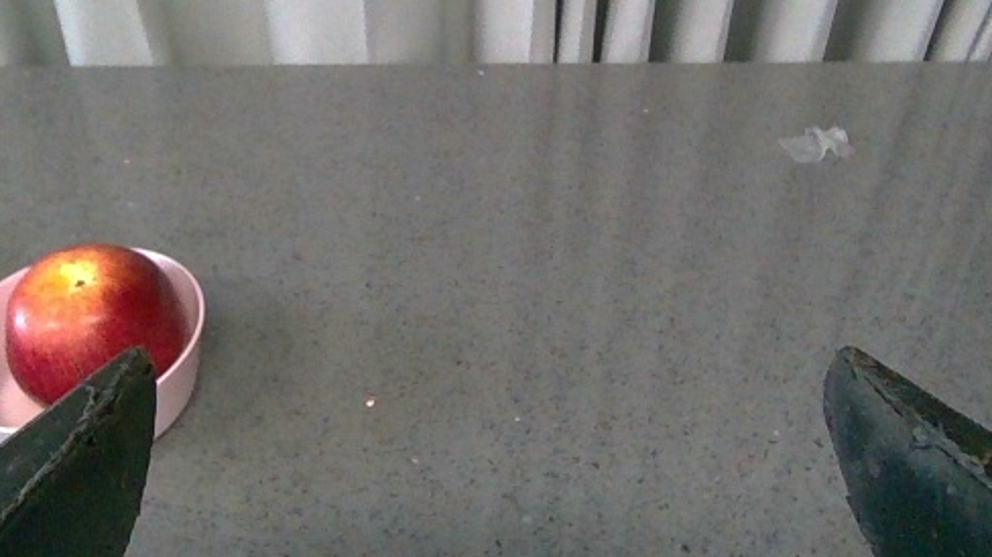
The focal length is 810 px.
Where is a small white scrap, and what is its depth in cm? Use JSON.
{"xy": [810, 147], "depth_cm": 58.9}
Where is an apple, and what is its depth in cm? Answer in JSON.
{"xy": [90, 301], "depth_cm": 34.6}
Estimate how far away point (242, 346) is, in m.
0.42
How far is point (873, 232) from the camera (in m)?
0.50
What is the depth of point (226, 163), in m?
0.57
